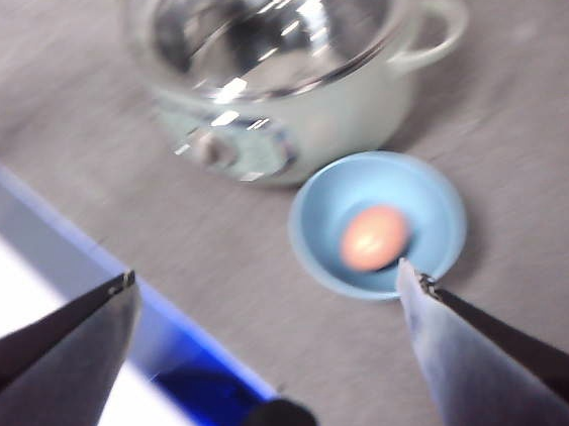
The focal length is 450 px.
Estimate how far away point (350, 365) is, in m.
0.341
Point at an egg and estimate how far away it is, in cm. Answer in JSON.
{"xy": [375, 237], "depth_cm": 35.0}
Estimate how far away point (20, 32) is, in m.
0.629
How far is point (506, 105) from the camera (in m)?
0.426
